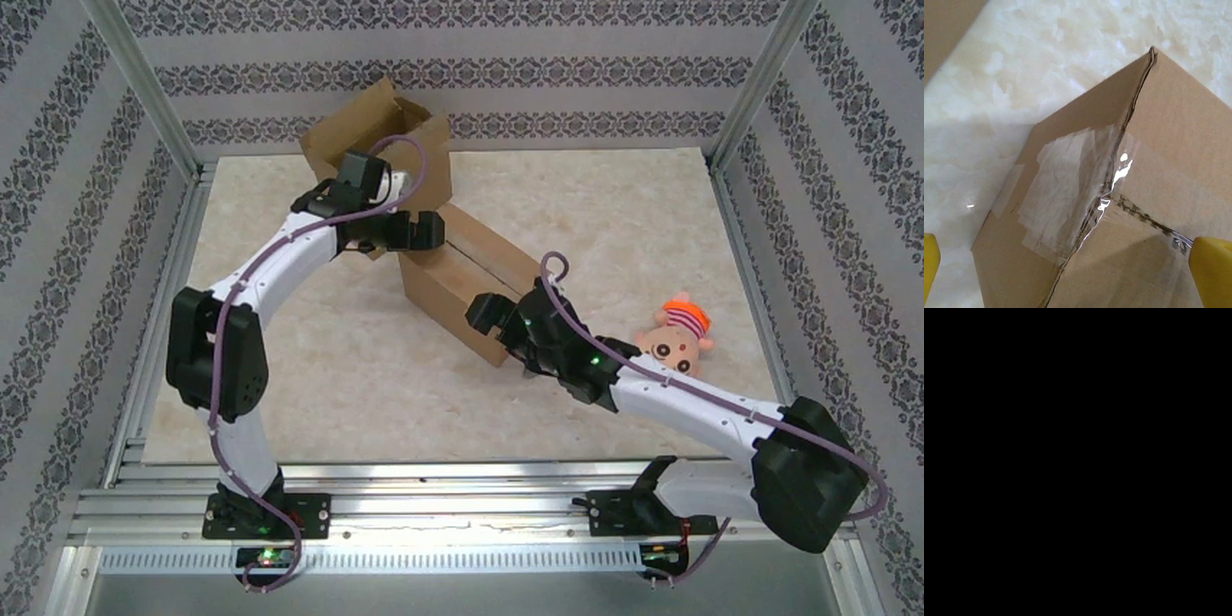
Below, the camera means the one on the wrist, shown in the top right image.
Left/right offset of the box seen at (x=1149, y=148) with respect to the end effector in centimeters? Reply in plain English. The left/right gap between the gripper fingers and the box seen at (x=1149, y=148) measures 3.2 cm to the right.
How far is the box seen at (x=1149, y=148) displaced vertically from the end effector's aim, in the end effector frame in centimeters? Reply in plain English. Relative to where the jaws point in the wrist view, the box seen at (x=1149, y=148) is 3.3 cm up.
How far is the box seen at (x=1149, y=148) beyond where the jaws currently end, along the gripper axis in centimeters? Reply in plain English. For the fingertips to be even with the box seen at (x=1149, y=148), the arm must advance 1.8 cm.
